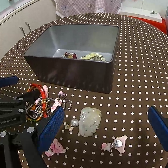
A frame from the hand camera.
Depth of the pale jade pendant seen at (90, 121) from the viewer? 145 mm
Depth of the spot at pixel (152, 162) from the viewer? 99 mm
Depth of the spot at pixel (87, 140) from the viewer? 138 mm
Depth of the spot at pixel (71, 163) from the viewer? 122 mm
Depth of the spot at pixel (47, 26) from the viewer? 362 mm
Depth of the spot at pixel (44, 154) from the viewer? 133 mm
